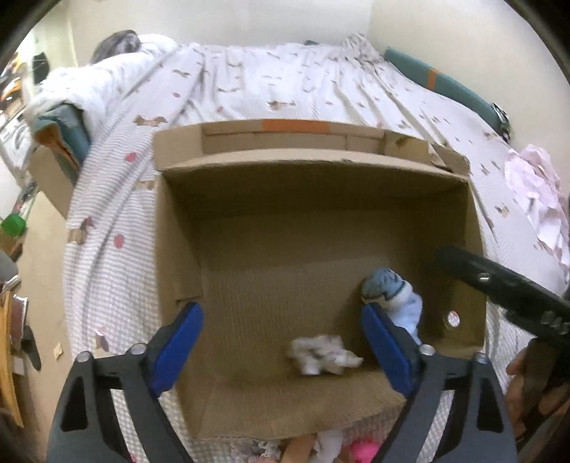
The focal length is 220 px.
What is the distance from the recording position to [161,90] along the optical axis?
0.442 m

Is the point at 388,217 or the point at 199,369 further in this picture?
the point at 388,217

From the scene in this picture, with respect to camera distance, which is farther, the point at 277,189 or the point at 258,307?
the point at 258,307

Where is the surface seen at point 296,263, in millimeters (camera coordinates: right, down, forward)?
(14, 23, 236)

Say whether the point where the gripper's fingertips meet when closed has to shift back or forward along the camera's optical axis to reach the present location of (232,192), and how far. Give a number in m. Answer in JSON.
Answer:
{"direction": "forward", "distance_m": 0.042}

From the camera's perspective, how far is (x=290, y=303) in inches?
8.91

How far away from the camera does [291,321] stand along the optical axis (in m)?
0.221

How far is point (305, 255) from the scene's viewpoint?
0.783 ft

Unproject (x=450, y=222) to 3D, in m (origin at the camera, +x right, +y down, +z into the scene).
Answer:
(0.196, -0.024, 0.201)

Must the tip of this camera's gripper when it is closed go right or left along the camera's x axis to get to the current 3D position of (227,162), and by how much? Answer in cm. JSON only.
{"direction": "left", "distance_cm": 3.5}

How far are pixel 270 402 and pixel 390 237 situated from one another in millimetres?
231

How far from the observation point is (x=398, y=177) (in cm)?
16.7

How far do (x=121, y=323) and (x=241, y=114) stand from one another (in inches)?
20.85

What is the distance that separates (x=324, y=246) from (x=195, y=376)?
187 millimetres

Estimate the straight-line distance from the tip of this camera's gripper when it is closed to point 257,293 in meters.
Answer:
0.099

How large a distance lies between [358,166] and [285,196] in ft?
0.243

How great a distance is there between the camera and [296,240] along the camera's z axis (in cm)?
24.1

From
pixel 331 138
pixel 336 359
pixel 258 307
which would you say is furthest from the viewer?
pixel 331 138

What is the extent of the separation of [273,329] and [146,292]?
0.167 meters

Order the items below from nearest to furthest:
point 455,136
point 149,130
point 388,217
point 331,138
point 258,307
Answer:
1. point 258,307
2. point 388,217
3. point 331,138
4. point 149,130
5. point 455,136

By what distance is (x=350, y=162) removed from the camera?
0.145 m

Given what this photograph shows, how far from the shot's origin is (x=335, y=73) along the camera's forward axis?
78.6 centimetres

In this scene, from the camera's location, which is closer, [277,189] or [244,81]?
[277,189]

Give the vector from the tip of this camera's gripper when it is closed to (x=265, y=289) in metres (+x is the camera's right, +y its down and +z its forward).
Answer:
(-0.018, 0.014, 0.096)

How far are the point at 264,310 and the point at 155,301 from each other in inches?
5.48

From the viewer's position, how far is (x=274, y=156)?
14.2cm

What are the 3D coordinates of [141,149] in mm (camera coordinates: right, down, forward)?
(-286, -186, 346)
